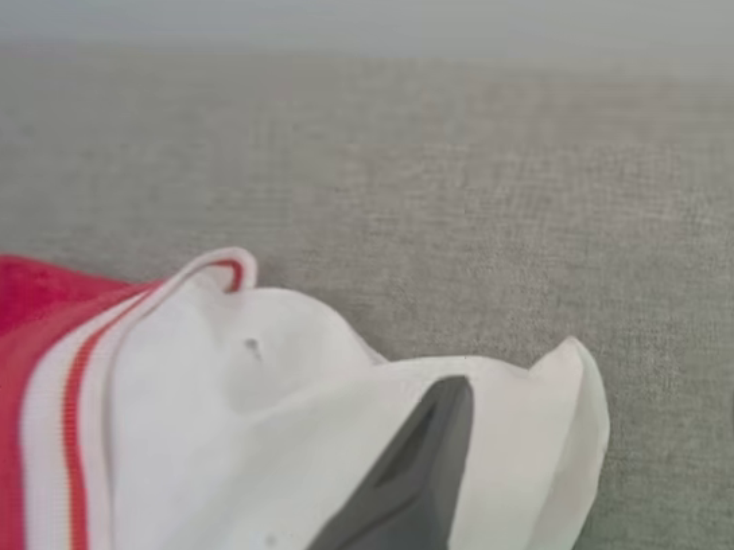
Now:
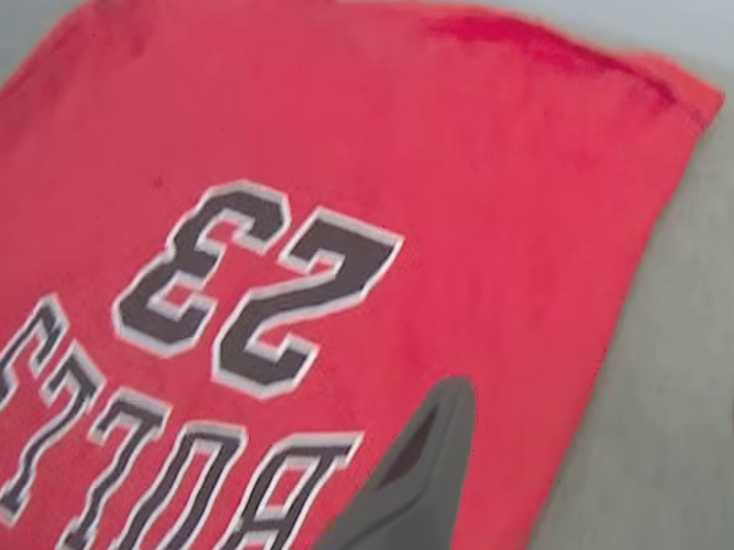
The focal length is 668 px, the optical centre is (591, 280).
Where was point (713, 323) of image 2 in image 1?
hidden
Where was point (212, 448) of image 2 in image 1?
out of view
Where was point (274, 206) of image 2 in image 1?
out of view
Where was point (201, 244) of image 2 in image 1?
out of view
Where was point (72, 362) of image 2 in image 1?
out of view
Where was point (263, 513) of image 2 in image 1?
out of view
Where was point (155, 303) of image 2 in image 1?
out of view
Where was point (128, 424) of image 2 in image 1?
out of view
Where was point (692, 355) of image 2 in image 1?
hidden
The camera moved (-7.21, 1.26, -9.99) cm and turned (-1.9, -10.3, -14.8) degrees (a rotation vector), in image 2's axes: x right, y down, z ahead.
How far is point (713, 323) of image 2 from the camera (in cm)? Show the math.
Match in image 1: hidden, so can't triangulate
Depth by eye ≈ 26.5 cm
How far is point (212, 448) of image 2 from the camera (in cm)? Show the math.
Match in image 1: out of view, so can't triangulate
Depth by eye ≈ 24.3 cm
